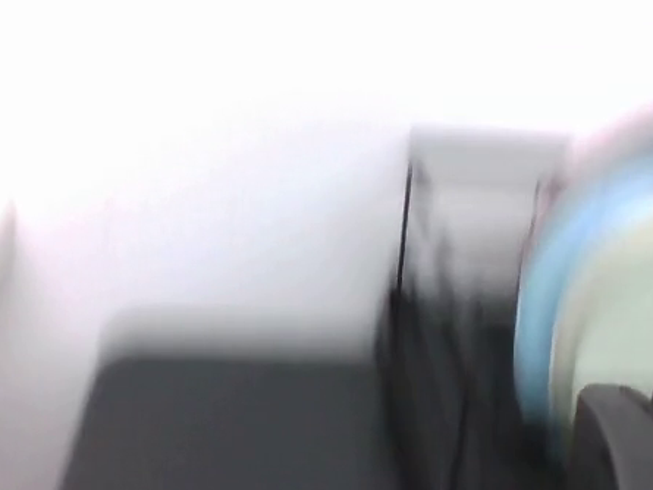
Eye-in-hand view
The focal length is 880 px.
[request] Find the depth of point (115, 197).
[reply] About 66.2 cm
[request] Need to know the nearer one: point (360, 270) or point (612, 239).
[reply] Point (612, 239)
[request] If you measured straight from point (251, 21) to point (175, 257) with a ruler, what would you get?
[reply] About 19.4 cm
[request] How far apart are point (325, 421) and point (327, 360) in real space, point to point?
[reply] About 7.6 cm
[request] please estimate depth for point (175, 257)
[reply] About 68.7 cm
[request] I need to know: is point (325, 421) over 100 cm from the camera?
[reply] No
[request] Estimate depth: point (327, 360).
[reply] About 68.7 cm
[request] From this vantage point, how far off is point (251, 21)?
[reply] About 61.0 cm
